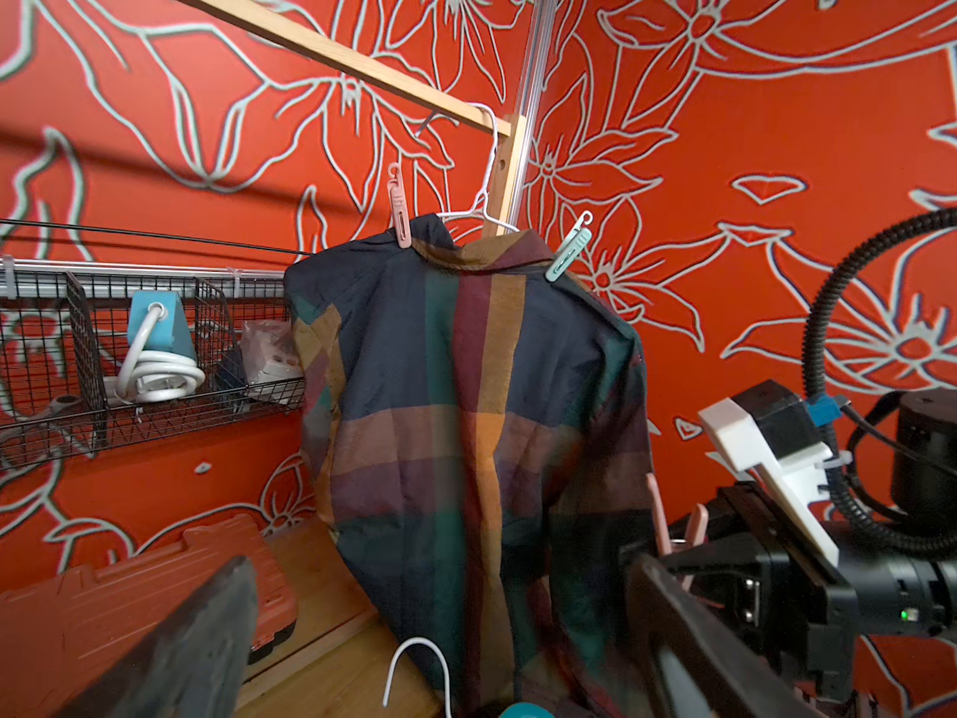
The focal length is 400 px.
Q1. Before approaching the pink clothespin at column 399, row 215, how far must I move horizontally and vertically to be lined up in millimeters? Tell me briefly.
A1. Roughly 42 mm to the left and 20 mm up.

Q2. distance from fingertips to the mint green clothespin at column 579, row 235 in millimeters? Tell me briefly.
A2. Something like 366 mm.

Q3. how far sideways is the plaid shirt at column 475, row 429 from the tool tip
(Unit: millimeters) Tell me briefly.
A3. It comes to 30 mm to the right.

Q4. How far forward must the end effector still travel before its fingertips draw level with the plaid shirt in millimeters? Tell me briefly.
A4. That'd be 252 mm.

